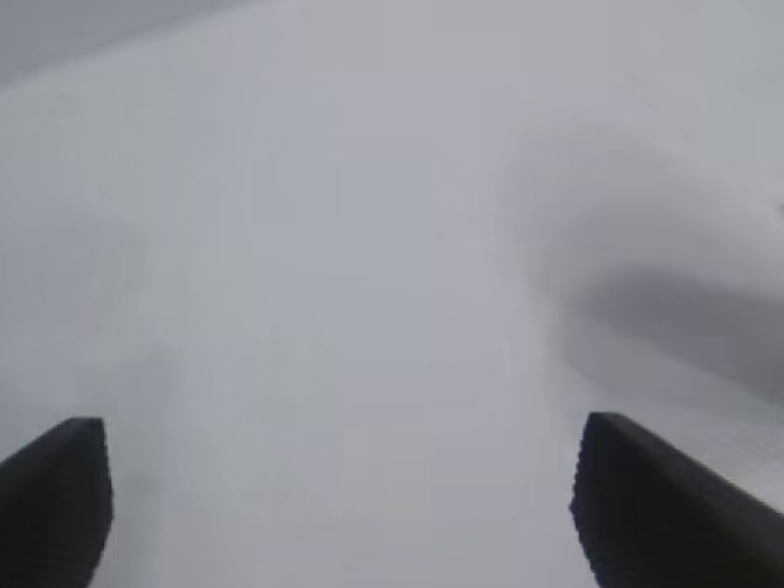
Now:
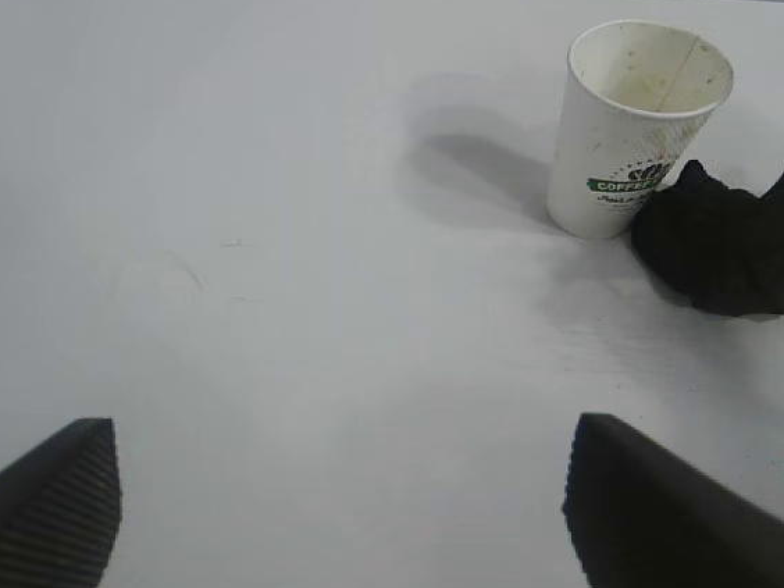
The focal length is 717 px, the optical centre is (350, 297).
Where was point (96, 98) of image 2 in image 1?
[155, 371]
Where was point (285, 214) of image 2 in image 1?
[462, 523]
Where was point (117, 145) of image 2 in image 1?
[206, 449]
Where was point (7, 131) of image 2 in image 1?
hidden
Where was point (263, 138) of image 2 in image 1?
[390, 388]
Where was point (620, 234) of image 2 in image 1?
out of view
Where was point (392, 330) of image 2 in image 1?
out of view
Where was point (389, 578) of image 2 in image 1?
out of view
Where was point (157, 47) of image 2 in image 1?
[204, 260]
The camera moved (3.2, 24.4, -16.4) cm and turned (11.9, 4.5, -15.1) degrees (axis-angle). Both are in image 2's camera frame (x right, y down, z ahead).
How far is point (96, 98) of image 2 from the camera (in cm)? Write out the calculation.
Match in image 1: (155, 371)
Lens distortion: small
With the camera's turn undone = (155, 371) rotated by (-11.9, -4.5, 15.1) degrees = (51, 464)
Disparity in y = 464 - 98 = 366 px
Pixels from centre = 464 - 297 = 167 px
Depth = (focal length · move down - pixels from centre · move ahead) / disparity = (717 · 24.4 - 167 · (-16.4)) / 366 = (17494.8 - (-2738.8)) / 366 = 20233.6 / 366 = 55.3 cm
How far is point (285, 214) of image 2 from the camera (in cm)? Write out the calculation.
Match in image 1: (462, 523)
Lens distortion: small
With the camera's turn undone = (462, 523) rotated by (-11.9, -4.5, 15.1) degrees = (324, 714)
Disparity in y = 714 - 214 = 500 px
Pixels from centre = 714 - 297 = 417 px
Depth = (focal length · move down - pixels from centre · move ahead) / disparity = (717 · 24.4 - 417 · (-16.4)) / 500 = (17494.8 - (-6838.8)) / 500 = 24333.6 / 500 = 48.7 cm
